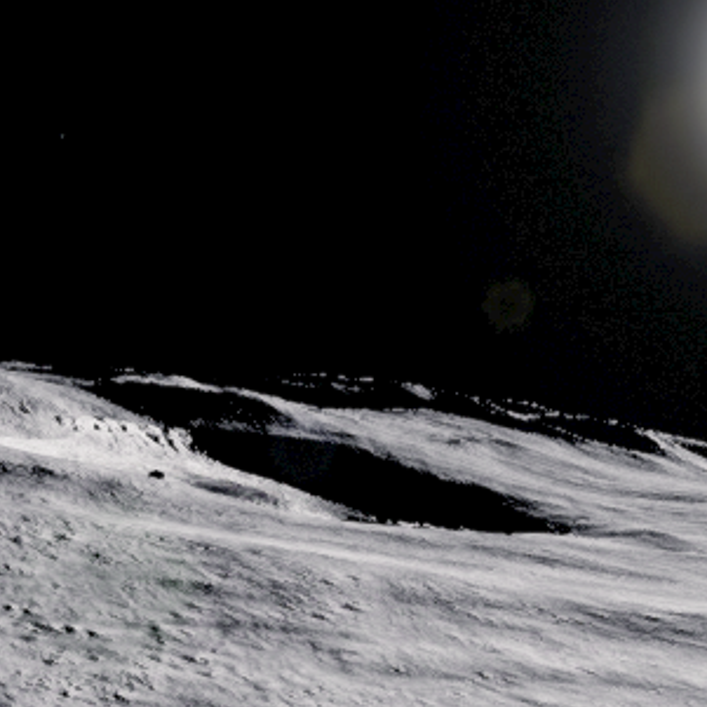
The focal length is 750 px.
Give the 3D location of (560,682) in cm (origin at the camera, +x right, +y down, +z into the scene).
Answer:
(871, 1390, 3021)

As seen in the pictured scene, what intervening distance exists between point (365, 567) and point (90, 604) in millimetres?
22517

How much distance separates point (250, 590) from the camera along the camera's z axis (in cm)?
4191

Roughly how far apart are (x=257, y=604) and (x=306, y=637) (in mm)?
6088

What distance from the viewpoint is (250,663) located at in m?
29.3

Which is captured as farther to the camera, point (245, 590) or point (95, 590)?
point (245, 590)

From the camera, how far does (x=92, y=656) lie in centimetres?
2854

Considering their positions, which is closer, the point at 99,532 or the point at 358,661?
the point at 358,661

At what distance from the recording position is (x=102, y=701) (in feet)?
78.2

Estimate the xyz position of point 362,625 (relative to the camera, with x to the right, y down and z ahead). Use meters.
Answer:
(0.66, 13.89, 37.27)

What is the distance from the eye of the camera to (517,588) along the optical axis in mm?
53169

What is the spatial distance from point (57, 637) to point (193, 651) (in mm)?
5296

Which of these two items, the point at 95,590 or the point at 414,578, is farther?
the point at 414,578

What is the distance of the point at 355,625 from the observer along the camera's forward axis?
1461 inches

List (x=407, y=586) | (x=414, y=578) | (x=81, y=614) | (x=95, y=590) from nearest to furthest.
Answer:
(x=81, y=614) → (x=95, y=590) → (x=407, y=586) → (x=414, y=578)

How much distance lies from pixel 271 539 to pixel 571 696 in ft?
158

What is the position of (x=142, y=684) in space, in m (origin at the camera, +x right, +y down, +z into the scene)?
(-6.95, 11.34, 25.76)

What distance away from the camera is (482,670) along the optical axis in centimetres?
3107

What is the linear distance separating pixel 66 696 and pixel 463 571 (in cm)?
4521

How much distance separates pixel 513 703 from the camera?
1033 inches

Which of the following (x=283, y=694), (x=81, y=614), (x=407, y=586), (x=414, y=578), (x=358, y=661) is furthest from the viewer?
(x=414, y=578)

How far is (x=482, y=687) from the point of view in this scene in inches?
1115

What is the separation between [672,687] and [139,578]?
27.4 meters
